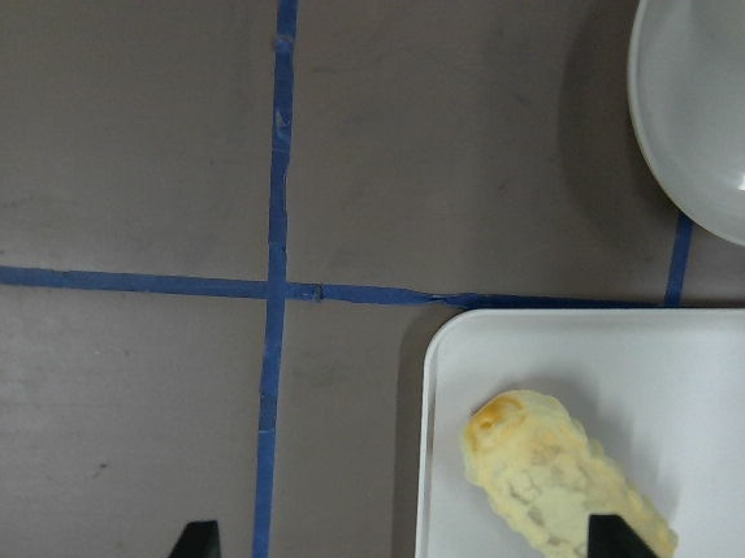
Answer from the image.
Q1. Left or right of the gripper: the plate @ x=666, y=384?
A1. right

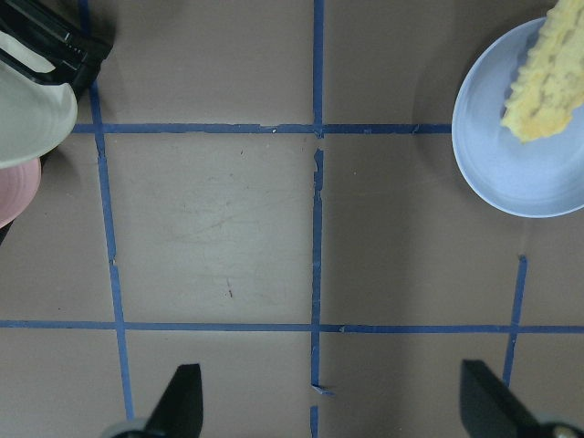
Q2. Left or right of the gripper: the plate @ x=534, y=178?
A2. right

